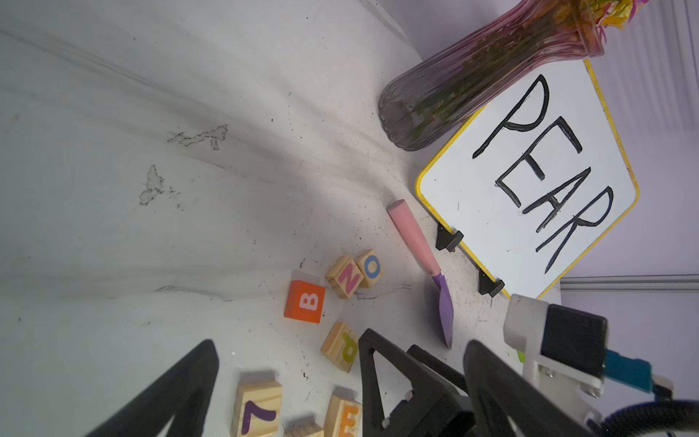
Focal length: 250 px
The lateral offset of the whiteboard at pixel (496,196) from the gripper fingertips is 23 cm to the right.
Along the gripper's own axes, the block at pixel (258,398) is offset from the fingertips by 6 cm to the left, 10 cm down and 4 cm forward.
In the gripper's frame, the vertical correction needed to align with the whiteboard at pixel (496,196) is 5 cm down.
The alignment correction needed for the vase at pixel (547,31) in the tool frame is 19 cm to the right and 13 cm up.
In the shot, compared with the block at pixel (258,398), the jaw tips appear higher.
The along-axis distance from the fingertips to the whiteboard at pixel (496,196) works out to 28 cm.
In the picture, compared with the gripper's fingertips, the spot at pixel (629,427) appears lower.
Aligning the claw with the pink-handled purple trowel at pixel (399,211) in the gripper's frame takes 7 cm to the right and 5 cm down.
